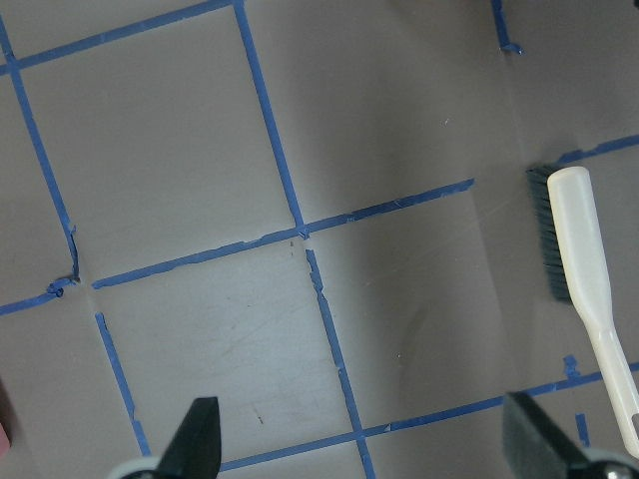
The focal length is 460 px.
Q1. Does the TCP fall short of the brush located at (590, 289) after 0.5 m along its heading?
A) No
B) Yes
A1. A) No

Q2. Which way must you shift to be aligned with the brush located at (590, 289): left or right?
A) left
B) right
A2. B) right

